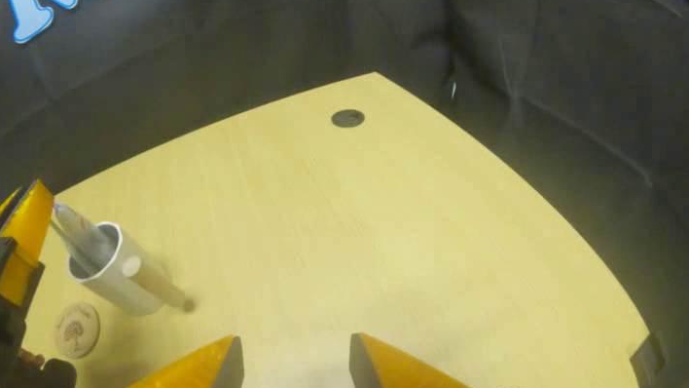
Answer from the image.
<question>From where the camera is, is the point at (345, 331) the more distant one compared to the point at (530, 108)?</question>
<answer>no</answer>
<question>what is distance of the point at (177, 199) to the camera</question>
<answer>40.1 centimeters</answer>
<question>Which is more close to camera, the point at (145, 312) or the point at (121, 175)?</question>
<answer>the point at (145, 312)</answer>
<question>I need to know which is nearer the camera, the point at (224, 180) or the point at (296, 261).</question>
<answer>the point at (296, 261)</answer>
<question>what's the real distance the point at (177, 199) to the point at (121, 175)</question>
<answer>18.0 centimeters</answer>
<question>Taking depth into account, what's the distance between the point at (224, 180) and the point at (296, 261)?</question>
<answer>19.0 centimeters</answer>
